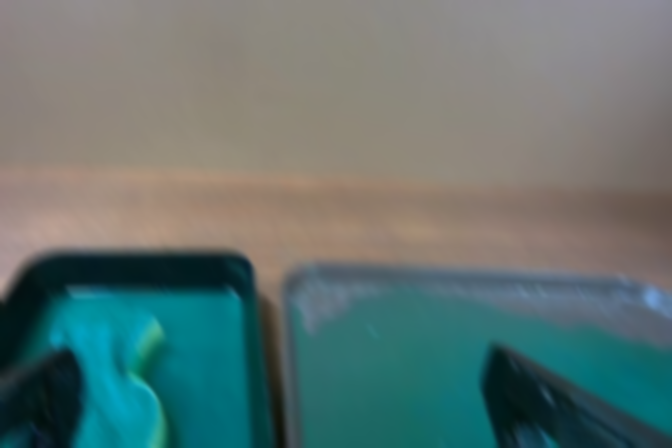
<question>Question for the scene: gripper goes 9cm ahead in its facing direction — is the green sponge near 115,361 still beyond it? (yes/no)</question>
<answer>Yes.</answer>
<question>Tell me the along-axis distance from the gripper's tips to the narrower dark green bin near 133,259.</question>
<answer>The approach-axis offset between the TCP and the narrower dark green bin near 133,259 is 23.0cm.</answer>
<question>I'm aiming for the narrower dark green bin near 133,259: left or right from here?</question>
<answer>From the hand's current position, the narrower dark green bin near 133,259 is to the left.</answer>
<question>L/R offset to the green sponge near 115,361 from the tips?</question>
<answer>The sideways correction needed to align the end effector with the green sponge near 115,361 is 10.9cm left.</answer>
